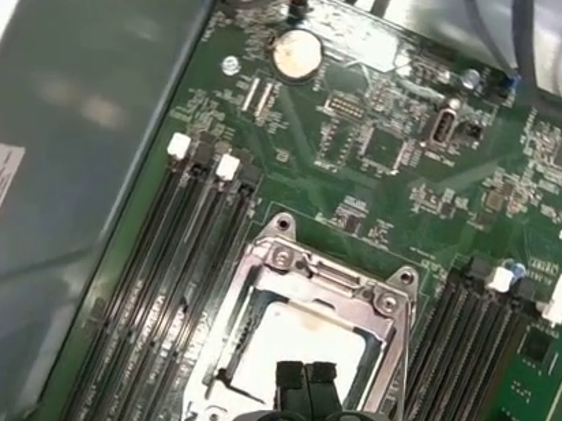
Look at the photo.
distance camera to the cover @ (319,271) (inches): 8.7
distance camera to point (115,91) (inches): 6.3
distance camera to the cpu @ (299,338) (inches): 8.6
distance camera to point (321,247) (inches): 8.9
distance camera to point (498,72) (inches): 8.9
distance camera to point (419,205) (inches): 8.9
